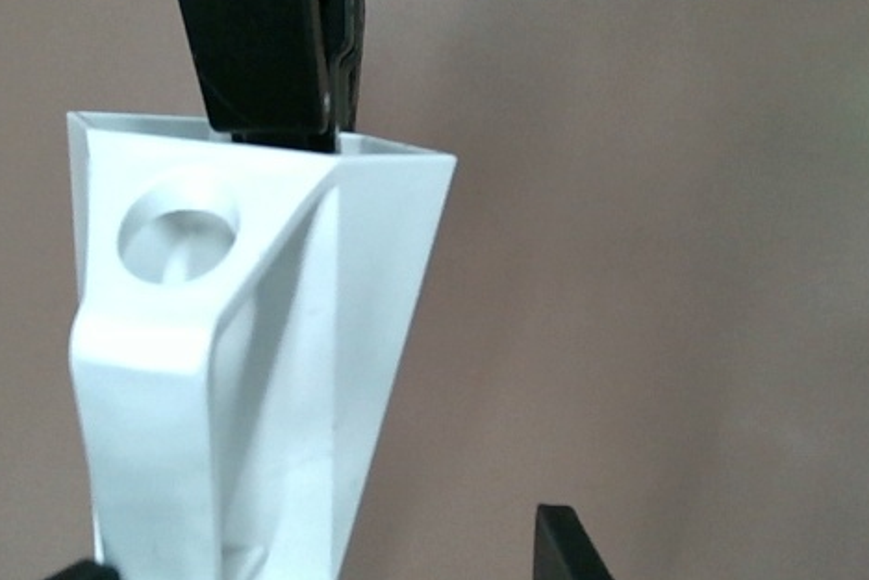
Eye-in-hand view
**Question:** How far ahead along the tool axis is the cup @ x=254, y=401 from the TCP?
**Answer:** 1.2 cm

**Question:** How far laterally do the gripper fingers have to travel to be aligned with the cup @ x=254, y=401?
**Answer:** 1.7 cm to the left

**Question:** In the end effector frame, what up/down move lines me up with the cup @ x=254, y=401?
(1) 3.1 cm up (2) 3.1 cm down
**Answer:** (1)

